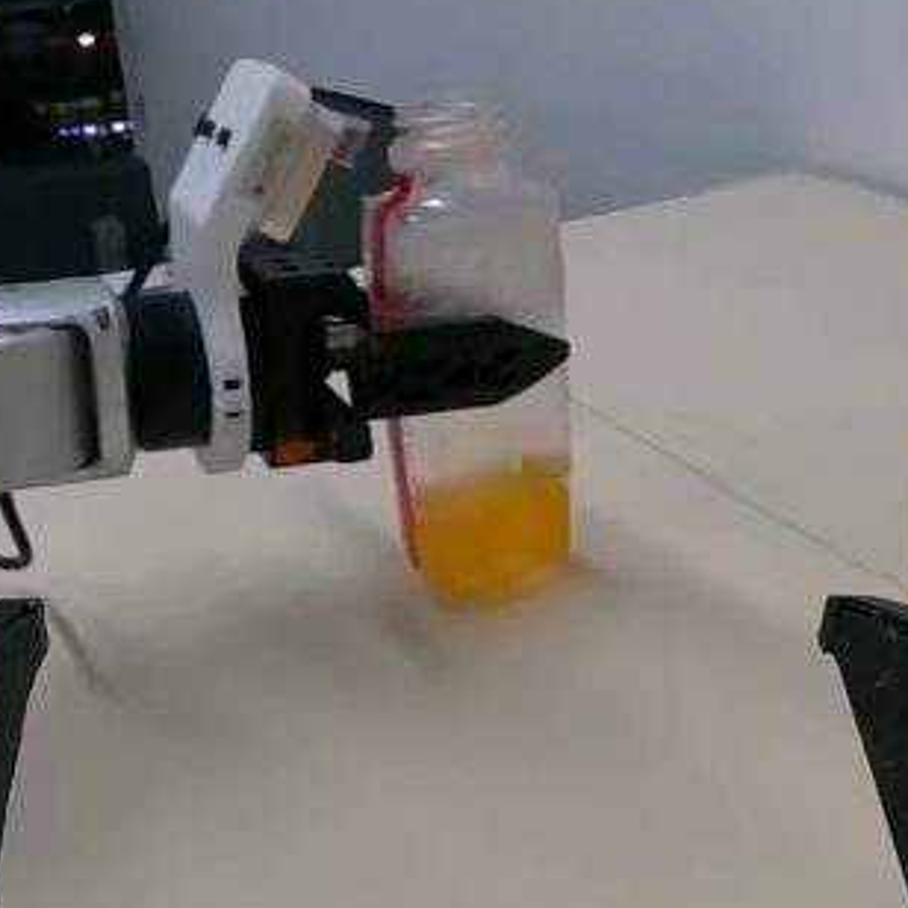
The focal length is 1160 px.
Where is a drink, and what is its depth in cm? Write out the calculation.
Location: (493, 532)
Opposite edges: (417, 552), (570, 521)
Size in the image = √((570 − 417)² + (552 − 521)²) = 156 px
Real size ≈ 5.5 cm
Distance from the camera = focal length × real size ÷ size in the image = 1160 × 5.5 ÷ 156 = 40.9 cm
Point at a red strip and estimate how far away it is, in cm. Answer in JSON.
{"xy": [396, 198], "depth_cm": 34.3}
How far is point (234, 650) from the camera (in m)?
0.39
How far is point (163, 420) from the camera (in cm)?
33.1
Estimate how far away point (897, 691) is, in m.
0.09
